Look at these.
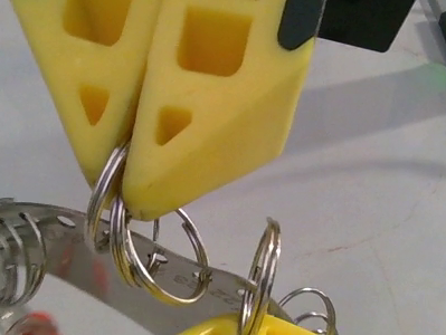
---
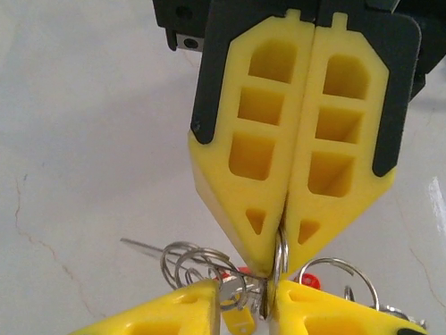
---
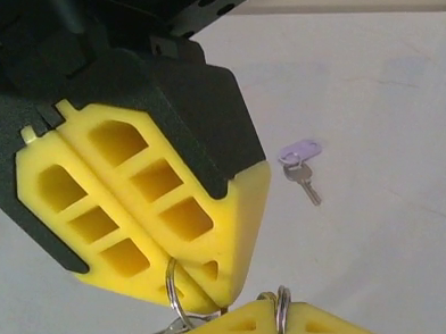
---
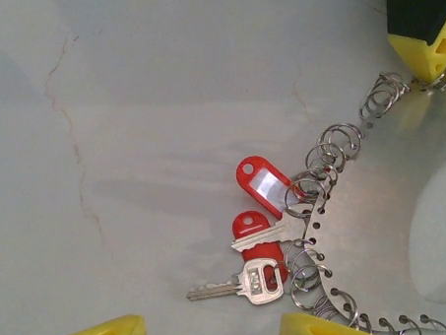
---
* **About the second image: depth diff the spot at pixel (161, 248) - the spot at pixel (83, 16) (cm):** -19.4
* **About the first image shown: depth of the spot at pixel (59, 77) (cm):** 7.0
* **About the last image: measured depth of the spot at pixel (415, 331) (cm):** 19.1
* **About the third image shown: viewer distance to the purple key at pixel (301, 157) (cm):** 41.5
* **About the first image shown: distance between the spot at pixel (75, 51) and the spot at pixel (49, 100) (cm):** 41.0
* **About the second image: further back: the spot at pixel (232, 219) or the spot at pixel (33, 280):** spot at pixel (33, 280)
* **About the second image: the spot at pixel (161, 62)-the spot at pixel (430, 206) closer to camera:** spot at pixel (430, 206)
